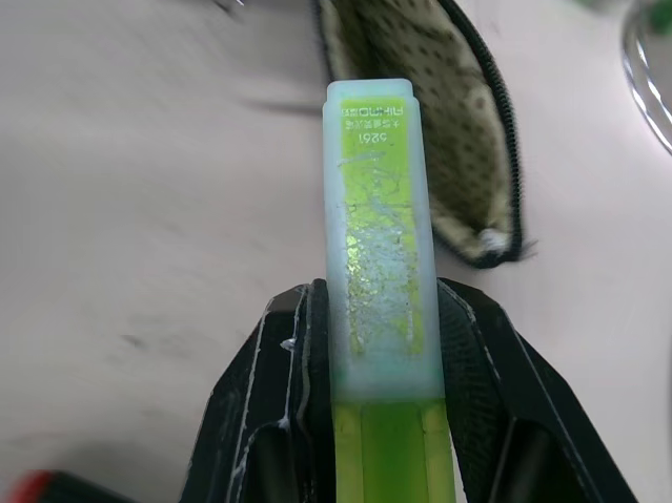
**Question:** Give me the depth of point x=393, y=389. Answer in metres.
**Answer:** 0.081 m, roughly.

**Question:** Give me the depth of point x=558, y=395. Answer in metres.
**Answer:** 0.061 m, roughly.

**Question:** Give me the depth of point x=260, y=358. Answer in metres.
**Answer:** 0.065 m, roughly.

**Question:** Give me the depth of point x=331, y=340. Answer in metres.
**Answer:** 0.084 m, roughly.

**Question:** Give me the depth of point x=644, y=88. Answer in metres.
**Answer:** 0.345 m, roughly.

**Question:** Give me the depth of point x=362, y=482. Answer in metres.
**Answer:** 0.079 m, roughly.

